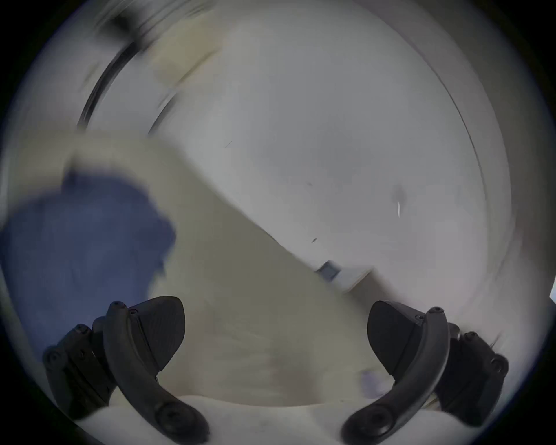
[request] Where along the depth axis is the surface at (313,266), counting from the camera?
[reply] 132.9 centimetres
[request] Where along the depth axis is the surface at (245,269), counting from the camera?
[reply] 61.3 centimetres
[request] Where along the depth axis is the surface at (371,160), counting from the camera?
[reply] 108.5 centimetres
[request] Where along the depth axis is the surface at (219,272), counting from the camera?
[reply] 49.6 centimetres
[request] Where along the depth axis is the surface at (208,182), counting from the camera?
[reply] 111.6 centimetres
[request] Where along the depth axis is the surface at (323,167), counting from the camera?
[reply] 110.6 centimetres
